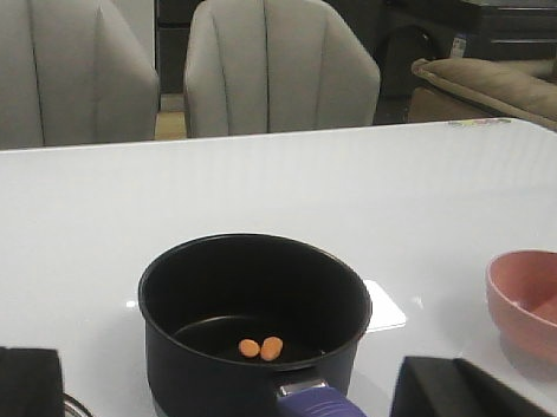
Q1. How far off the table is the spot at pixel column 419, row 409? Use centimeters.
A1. The spot at pixel column 419, row 409 is 25.6 centimetres above the table.

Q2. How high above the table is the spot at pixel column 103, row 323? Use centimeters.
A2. Relative to the table, the height of the spot at pixel column 103, row 323 is 0.0 centimetres.

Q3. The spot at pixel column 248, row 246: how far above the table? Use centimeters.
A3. Measured up from the table, the spot at pixel column 248, row 246 is at 8.1 centimetres.

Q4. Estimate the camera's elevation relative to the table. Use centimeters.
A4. The lens's height over the table is 32.5 centimetres.

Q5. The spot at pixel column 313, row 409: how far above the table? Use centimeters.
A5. Measured up from the table, the spot at pixel column 313, row 409 is at 9.0 centimetres.

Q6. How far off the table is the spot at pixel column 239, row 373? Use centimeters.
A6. Relative to the table, the height of the spot at pixel column 239, row 373 is 7.9 centimetres.

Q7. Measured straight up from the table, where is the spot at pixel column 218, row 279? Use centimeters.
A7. Measured up from the table, the spot at pixel column 218, row 279 is at 4.8 centimetres.

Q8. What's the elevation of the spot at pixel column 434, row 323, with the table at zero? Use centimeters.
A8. The spot at pixel column 434, row 323 is 0.0 centimetres above the table.

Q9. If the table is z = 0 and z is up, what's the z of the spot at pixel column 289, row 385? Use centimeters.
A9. Measured up from the table, the spot at pixel column 289, row 385 is at 7.5 centimetres.

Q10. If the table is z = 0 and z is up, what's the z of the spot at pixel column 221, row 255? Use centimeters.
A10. The spot at pixel column 221, row 255 is 7.1 centimetres above the table.

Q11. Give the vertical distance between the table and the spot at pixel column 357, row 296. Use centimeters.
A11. Measured up from the table, the spot at pixel column 357, row 296 is at 8.3 centimetres.

